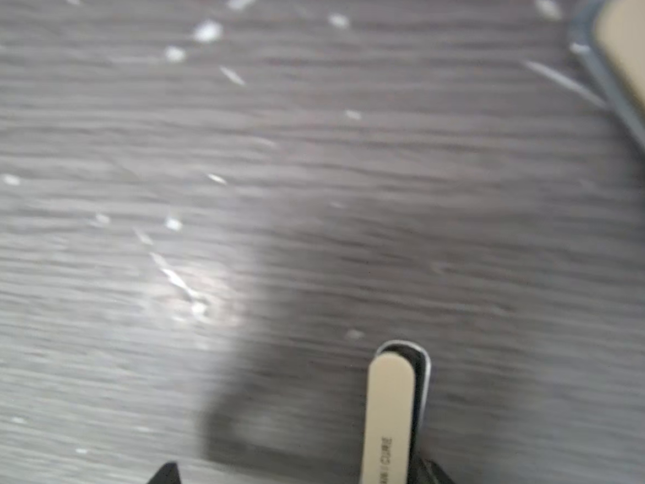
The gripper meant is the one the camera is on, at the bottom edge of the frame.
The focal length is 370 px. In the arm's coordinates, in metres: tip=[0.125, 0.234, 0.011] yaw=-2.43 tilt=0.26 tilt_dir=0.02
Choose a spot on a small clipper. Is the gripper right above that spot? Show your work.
Small clipper: at (390, 438)
Where the gripper would land: (317, 463)
Offset right in the image ≈ 0.018 m
Offset up in the image ≈ 0.016 m
Image right, in the arm's axes = (cos(yaw), sin(yaw)) = (cos(-2.43), sin(-2.43)) = (-0.757, -0.653)
Image up, in the arm's axes = (-sin(yaw), cos(yaw)) = (0.653, -0.757)
Move = offset right × image right + offset up × image up = 0.018 × (-0.757, -0.653) + 0.016 × (0.653, -0.757) = (-0.003, -0.024) m
Target = tip + move = (0.125, 0.234) + (-0.003, -0.024) = (0.122, 0.210) m
Length of the move = √((-0.003)² + (-0.024)²) = 0.024 m
Lined up (within 0.02 m)? 0.024 ≥ 0.02, so no
